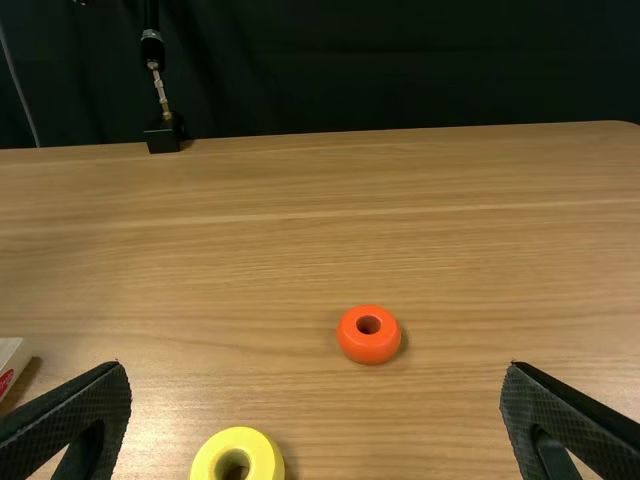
What's the camera depth reading for the point at (282, 276)? Round it.
I'd say 0.34 m.
Which is closest to the camera between the point at (126, 393) and the point at (476, 420)?
The point at (126, 393) is nearer.
In the actual world, the point at (163, 399) is how far from the point at (126, 393)? Round it.
My estimate is 0.18 m.
which one is more distant the point at (600, 231) or the point at (163, 399)
The point at (600, 231), it's more distant.
What distance separates the point at (152, 174) from the point at (590, 446)? Round it.
About 0.54 m apart.
Along the viewing direction, how far away is the point at (590, 446)? Round it.
About 0.06 m.
